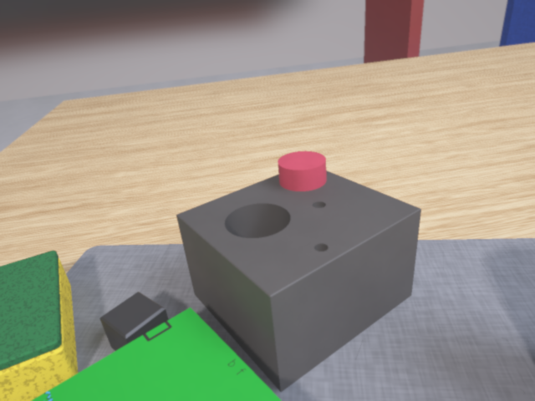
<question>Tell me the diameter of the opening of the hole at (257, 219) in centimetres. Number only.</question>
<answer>4.2</answer>
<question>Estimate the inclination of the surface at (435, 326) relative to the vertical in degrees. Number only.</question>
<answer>90</answer>
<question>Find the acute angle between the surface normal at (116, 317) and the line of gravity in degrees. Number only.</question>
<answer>0</answer>
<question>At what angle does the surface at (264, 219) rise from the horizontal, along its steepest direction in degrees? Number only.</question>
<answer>90</answer>
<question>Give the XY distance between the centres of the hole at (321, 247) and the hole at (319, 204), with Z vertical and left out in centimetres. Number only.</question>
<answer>4.8</answer>
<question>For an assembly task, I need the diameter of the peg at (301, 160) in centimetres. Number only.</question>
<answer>3.5</answer>
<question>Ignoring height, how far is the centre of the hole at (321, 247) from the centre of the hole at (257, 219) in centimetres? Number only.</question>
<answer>5.0</answer>
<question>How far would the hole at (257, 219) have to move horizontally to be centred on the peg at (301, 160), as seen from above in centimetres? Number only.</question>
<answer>6.1</answer>
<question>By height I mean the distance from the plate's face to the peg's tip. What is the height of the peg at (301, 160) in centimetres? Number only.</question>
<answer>1.7</answer>
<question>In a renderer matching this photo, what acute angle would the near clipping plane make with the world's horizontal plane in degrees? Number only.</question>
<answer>62</answer>
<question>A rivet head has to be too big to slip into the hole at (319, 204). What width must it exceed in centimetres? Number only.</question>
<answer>0.9</answer>
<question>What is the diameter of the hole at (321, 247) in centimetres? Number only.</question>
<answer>0.8</answer>
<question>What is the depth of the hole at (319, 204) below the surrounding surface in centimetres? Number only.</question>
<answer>0.4</answer>
